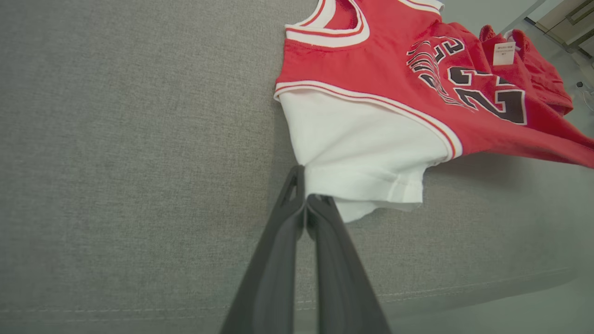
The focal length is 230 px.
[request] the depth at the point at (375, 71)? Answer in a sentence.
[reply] The estimated depth of the point at (375, 71) from the camera is 22.0 cm.
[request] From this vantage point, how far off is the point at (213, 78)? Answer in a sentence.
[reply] As far as I can tell, the point at (213, 78) is 17.4 cm from the camera.
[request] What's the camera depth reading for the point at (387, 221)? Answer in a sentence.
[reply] The point at (387, 221) sits 19.8 cm from the camera.
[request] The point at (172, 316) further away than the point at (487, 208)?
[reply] No
